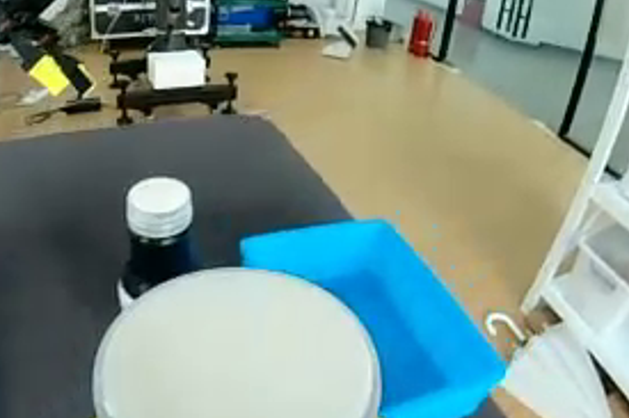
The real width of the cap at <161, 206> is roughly 39 millimeters.
